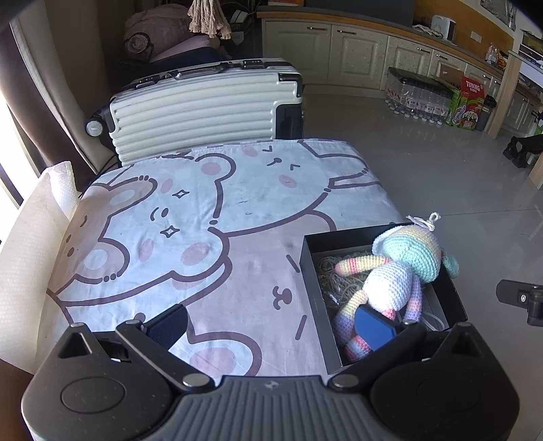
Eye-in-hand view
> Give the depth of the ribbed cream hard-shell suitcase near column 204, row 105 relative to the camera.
19.3 in
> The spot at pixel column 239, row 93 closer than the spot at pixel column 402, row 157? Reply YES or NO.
YES
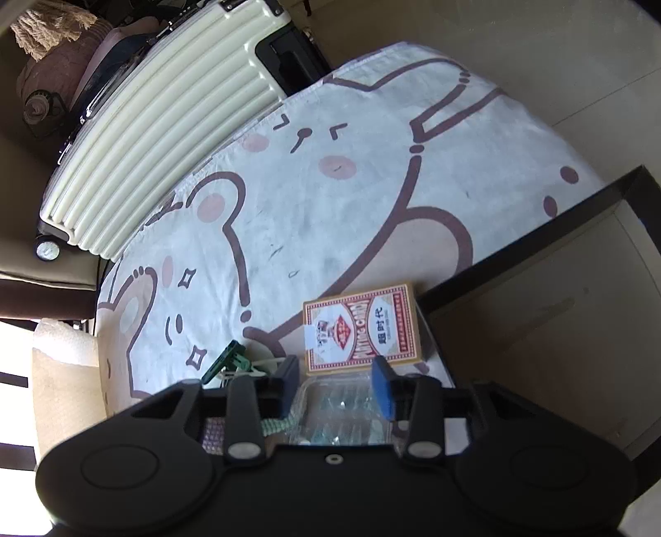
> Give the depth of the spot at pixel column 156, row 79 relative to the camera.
10.0 in
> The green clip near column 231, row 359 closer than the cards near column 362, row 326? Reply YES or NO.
NO
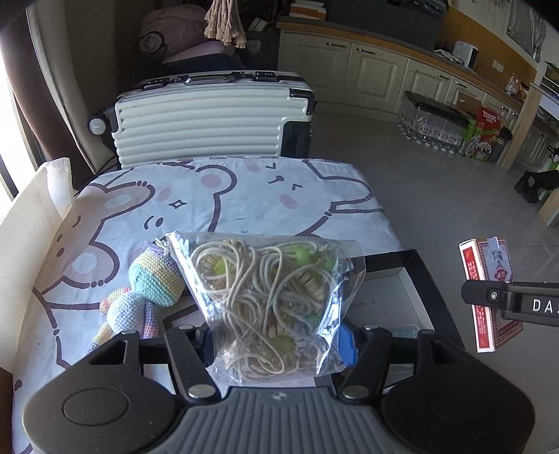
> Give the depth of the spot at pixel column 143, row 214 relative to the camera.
18.1 in
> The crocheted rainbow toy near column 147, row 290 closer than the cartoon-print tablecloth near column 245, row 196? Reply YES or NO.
YES
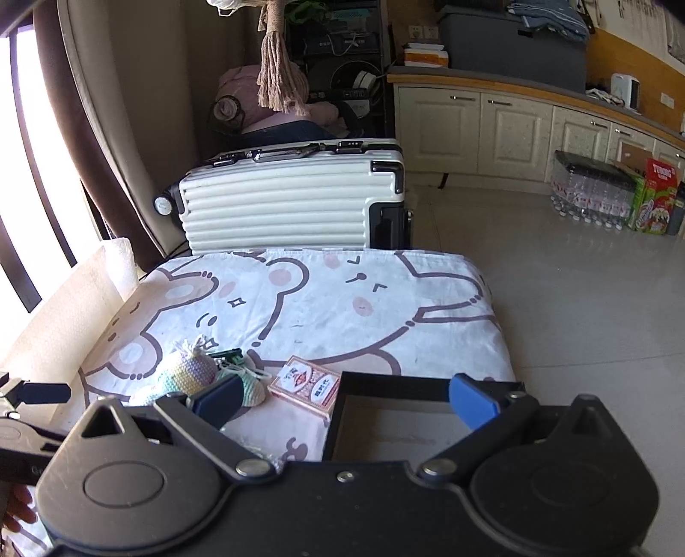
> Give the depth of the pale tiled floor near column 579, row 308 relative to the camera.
27.0 in
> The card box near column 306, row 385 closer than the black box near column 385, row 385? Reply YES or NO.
NO
